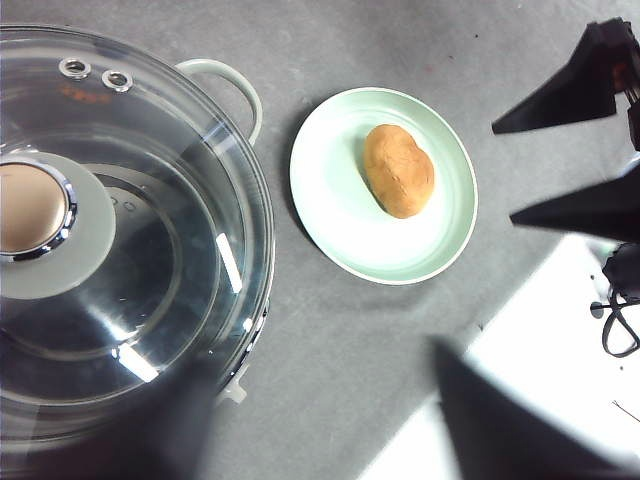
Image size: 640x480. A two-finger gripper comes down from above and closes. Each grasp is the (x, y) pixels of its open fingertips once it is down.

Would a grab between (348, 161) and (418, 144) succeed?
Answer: Yes

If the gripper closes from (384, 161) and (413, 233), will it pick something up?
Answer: No

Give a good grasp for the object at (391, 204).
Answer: [[362, 194], [433, 199]]

